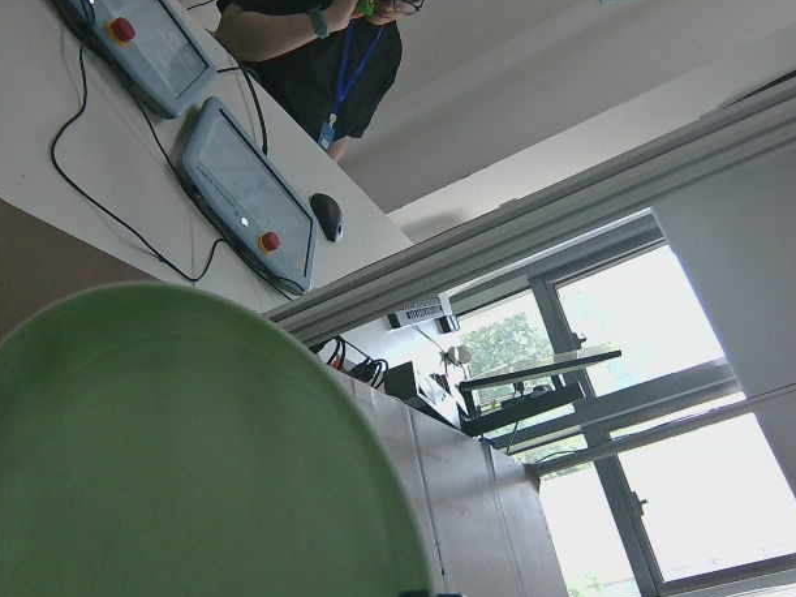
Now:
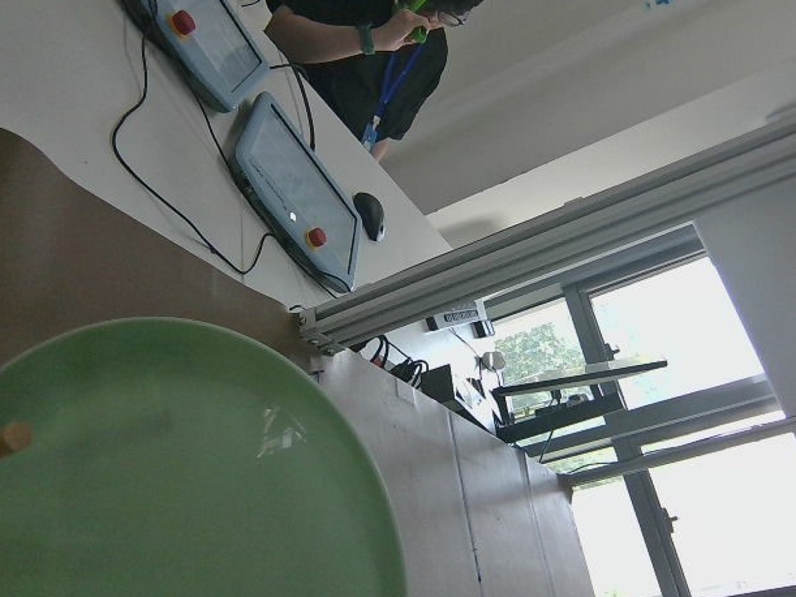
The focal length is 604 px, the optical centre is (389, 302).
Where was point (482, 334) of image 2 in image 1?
[447, 329]
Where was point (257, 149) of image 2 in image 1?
[205, 155]
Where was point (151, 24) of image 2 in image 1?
[89, 32]
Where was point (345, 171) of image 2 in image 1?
[300, 173]
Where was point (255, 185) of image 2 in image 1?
[205, 192]
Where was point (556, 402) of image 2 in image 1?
[520, 393]
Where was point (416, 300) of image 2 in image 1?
[362, 303]
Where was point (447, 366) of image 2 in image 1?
[409, 364]
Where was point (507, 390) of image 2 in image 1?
[471, 384]
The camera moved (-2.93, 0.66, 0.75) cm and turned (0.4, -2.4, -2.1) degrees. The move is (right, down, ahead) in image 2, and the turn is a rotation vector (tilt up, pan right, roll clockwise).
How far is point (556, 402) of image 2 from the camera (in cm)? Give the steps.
Match in image 1: (520, 393)
Lens distortion: small
Corrected for the turn = (520, 393) rotated by (-0.4, 2.4, 2.1) degrees = (543, 404)
Parallax in x = 543 - 556 = -13 px
Pixels from centre = 543 - 389 = 154 px
Depth = (focal length * move right - pixels from centre * move ahead) / parallax = (604 * (-2.93) - 154 * 0.75) / (-13) = (-1769.72 - 115.5) / (-13) = -1885.22 / (-13) = 145.0 cm
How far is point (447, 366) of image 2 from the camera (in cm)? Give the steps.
Match in image 1: (409, 364)
Lens distortion: small
Corrected for the turn = (409, 364) rotated by (-0.4, 2.4, 2.1) degrees = (432, 370)
Parallax in x = 432 - 447 = -15 px
Pixels from centre = 432 - 389 = 43 px
Depth = (focal length * move right - pixels from centre * move ahead) / parallax = (604 * (-2.93) - 43 * 0.75) / (-15) = (-1769.72 - 32.25) / (-15) = -1801.97 / (-15) = 120.1 cm
